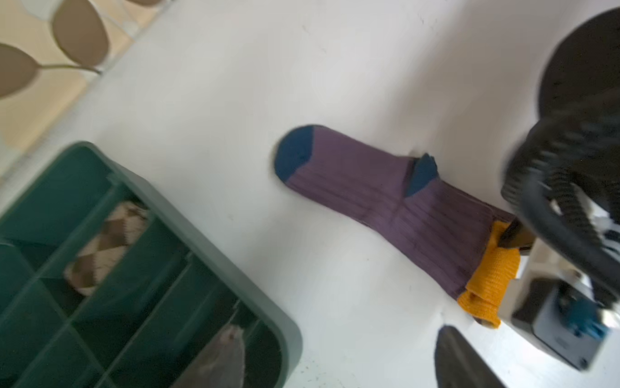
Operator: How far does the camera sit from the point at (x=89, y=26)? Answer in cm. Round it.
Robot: Its depth is about 46 cm.
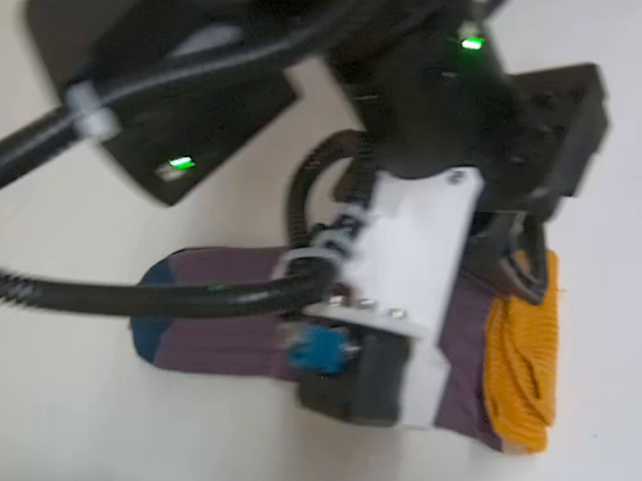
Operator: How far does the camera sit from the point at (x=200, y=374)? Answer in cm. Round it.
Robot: Its depth is about 40 cm.
